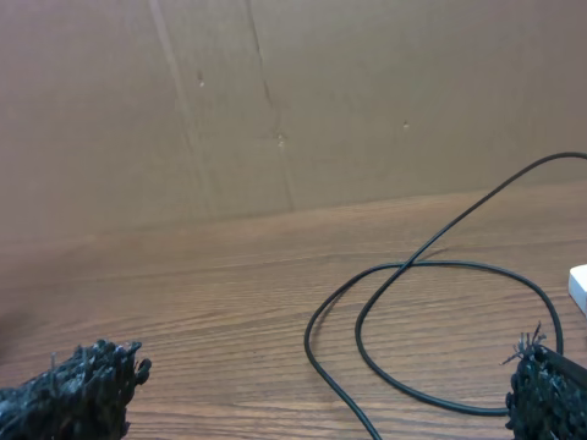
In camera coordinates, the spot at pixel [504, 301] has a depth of 36 centimetres.
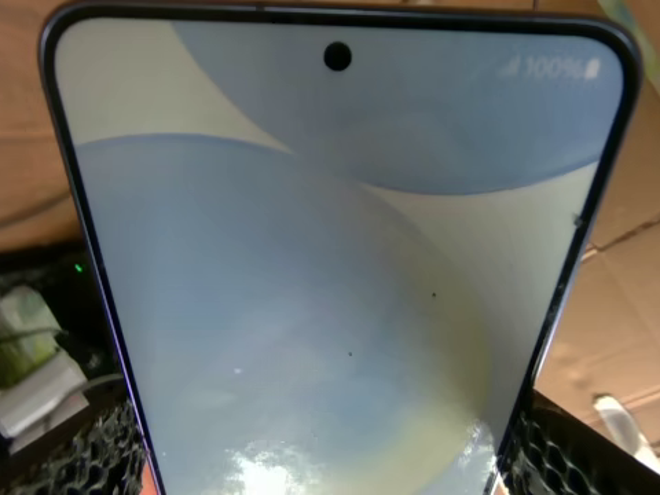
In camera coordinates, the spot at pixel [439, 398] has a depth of 8 centimetres.
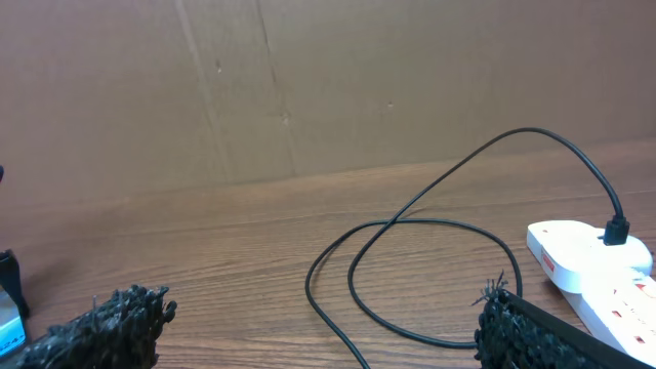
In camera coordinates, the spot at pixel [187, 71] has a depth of 61 centimetres.
